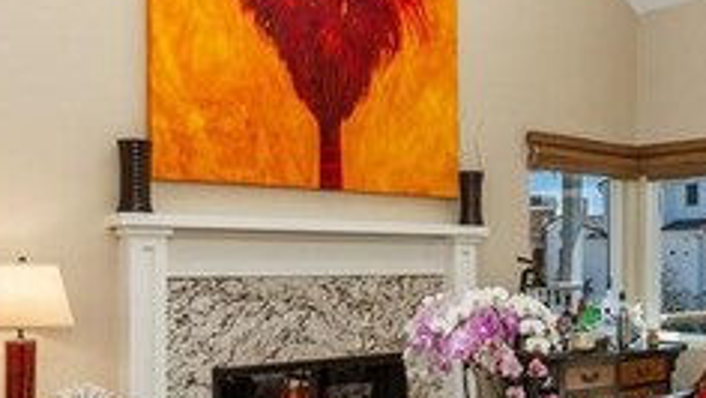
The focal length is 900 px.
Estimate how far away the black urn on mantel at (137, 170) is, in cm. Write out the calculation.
Endpoints: (134, 137), (135, 213)
Physical size ≈ 30.2 cm
Size in pixels = √((135 - 134)² + (213 - 137)²) = 76 px
Depth = focal length × physical size / size in pixels = 900 × 30.2 / 76 = 357.6 cm
